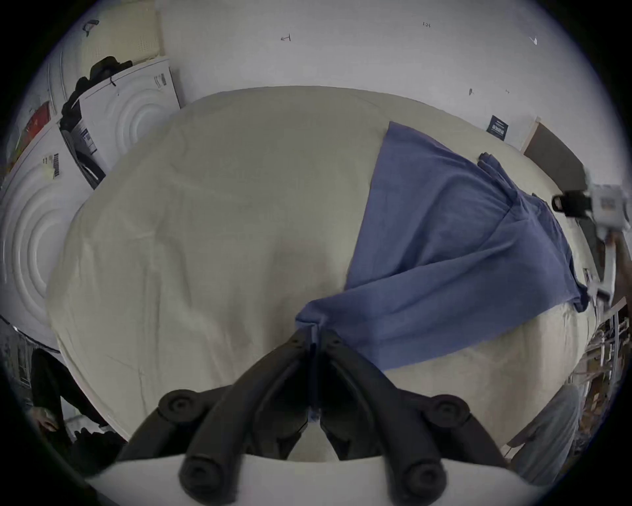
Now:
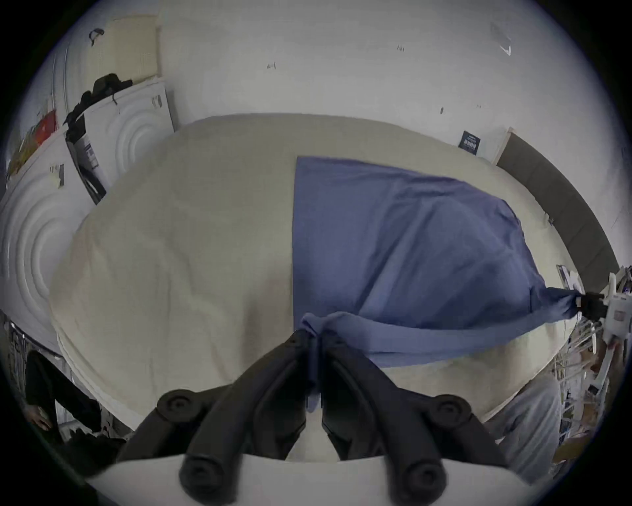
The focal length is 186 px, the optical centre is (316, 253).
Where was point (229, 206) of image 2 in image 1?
[239, 181]
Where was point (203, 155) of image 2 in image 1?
[209, 127]
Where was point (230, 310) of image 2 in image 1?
[243, 336]
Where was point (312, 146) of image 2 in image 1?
[339, 114]
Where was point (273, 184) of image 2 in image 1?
[298, 154]
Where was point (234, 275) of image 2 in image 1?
[247, 281]
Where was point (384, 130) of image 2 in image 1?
[412, 106]
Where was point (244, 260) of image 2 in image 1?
[261, 257]
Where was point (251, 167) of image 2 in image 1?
[267, 135]
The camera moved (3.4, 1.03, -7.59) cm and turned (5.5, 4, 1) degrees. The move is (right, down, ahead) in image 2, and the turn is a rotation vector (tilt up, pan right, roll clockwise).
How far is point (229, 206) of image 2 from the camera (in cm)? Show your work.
Same point in image 1: (239, 181)
Lens distortion: too large to triangulate
Depth ~ 28.4 cm
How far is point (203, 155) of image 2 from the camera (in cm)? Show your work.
Same point in image 1: (209, 127)
Lens distortion: too large to triangulate
Depth ~ 40.6 cm
